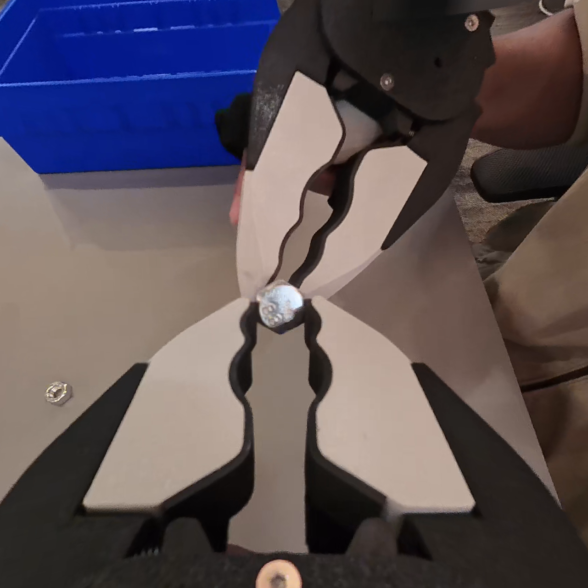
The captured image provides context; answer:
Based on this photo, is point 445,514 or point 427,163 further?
point 427,163

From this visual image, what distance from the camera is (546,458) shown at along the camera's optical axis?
304 mm

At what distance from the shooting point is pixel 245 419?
2.99 inches

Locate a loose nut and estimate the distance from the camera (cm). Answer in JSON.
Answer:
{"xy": [58, 393], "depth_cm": 28.4}

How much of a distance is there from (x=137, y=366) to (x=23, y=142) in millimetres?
417

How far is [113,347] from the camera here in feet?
1.002

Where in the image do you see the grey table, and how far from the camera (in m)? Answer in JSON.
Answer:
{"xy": [82, 269], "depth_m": 0.353}

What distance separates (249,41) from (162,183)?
9.05 inches

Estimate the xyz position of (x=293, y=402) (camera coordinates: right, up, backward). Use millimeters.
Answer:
(-1, -84, -275)

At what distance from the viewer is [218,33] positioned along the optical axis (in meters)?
0.491

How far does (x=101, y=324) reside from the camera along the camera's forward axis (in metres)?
0.319

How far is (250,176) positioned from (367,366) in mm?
91

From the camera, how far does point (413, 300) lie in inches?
12.65

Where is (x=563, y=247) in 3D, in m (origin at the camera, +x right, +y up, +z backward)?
(0.208, 0.034, -0.296)

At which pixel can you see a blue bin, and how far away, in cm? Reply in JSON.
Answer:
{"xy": [130, 78], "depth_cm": 33.3}

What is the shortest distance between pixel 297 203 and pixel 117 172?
354 mm

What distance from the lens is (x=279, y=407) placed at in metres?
0.273

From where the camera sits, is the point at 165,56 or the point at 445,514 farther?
the point at 165,56

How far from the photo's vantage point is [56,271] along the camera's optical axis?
35.3 centimetres

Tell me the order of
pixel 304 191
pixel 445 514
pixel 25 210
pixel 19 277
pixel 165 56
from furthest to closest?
pixel 165 56, pixel 25 210, pixel 19 277, pixel 304 191, pixel 445 514
